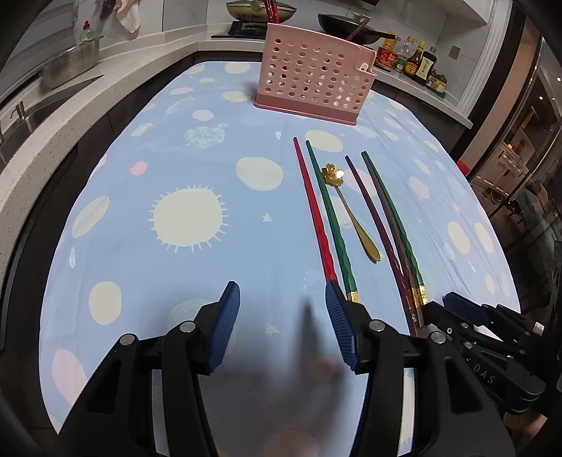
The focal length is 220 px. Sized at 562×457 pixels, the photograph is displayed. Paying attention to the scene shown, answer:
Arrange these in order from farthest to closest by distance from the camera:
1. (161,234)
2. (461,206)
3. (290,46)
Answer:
(461,206) > (290,46) > (161,234)

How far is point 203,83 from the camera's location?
0.349 m

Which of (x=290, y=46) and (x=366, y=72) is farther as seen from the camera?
(x=366, y=72)

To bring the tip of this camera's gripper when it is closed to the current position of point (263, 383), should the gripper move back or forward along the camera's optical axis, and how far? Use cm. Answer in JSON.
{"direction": "back", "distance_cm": 1.8}

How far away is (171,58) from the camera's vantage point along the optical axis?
1.229 feet

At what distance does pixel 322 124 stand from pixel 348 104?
65mm

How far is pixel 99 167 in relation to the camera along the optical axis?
181 mm

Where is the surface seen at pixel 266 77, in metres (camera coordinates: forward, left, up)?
(0.271, 0.023, 0.229)

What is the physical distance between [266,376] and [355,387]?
0.066m

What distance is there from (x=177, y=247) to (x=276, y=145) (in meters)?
0.169

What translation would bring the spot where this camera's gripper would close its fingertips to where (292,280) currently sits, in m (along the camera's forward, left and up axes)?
(0.028, -0.008, -0.004)

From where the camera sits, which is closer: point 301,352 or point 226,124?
point 301,352

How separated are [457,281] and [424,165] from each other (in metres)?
0.227

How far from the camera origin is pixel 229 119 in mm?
269

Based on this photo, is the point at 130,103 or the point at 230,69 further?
the point at 230,69

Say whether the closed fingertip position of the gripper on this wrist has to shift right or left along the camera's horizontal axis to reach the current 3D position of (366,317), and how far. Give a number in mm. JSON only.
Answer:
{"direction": "right", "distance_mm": 37}

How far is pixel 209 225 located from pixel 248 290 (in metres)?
0.063

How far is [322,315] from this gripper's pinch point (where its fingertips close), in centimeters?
4.5

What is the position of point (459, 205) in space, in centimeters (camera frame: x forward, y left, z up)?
(28.0, -31.1, 4.0)

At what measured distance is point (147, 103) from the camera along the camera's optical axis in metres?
0.351

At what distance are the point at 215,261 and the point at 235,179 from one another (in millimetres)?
87

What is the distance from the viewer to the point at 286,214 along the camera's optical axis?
0.633 feet

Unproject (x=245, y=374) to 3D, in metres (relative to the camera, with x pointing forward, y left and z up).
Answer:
(0.114, 0.023, -0.094)

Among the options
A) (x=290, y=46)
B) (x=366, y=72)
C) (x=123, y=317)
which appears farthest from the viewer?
(x=366, y=72)

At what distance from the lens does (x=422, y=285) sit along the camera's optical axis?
17.2cm

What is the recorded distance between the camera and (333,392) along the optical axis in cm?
11.4

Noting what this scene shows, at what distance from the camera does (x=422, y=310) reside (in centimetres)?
15.7
